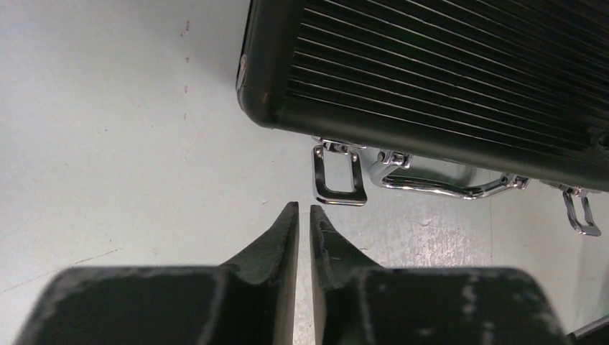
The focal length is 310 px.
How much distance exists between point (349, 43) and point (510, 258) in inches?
11.31

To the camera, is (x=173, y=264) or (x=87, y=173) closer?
(x=87, y=173)

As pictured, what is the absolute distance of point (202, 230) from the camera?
0.197 metres

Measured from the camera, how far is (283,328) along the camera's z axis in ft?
0.201

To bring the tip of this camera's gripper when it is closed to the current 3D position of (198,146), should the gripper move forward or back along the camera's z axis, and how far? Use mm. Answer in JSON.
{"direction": "forward", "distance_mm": 29}

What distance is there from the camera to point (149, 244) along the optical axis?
19.0 cm

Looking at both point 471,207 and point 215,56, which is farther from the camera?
point 471,207

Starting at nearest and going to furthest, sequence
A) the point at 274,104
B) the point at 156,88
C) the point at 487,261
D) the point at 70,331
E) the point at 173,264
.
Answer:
the point at 70,331 → the point at 274,104 → the point at 156,88 → the point at 173,264 → the point at 487,261

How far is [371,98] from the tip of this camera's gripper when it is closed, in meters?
0.061

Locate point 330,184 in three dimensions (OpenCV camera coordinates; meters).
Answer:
(0.016, 0.008, 0.212)

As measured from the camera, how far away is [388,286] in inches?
1.26

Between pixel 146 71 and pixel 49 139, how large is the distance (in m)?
0.060

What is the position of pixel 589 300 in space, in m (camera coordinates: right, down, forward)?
(0.340, 0.152, 0.368)

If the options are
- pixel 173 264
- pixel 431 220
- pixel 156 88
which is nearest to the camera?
pixel 156 88

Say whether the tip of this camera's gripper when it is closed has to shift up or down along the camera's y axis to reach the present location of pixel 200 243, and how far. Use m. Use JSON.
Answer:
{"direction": "down", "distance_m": 0.028}

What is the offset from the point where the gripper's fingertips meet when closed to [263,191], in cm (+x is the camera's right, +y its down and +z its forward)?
(-2.5, -0.6, 5.0)

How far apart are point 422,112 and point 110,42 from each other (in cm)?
15.3

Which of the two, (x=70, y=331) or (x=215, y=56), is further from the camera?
(x=215, y=56)

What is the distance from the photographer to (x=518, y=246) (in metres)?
0.294

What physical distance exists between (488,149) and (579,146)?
0.219 ft

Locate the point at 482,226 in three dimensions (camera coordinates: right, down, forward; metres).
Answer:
(0.155, 0.046, 0.270)

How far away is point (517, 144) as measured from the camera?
16.0cm

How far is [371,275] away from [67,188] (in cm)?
19.1

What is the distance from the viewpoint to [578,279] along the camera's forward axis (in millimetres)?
346

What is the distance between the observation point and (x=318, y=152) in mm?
154

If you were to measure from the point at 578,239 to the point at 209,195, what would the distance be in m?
0.370

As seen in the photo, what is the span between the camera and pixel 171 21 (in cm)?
15.3
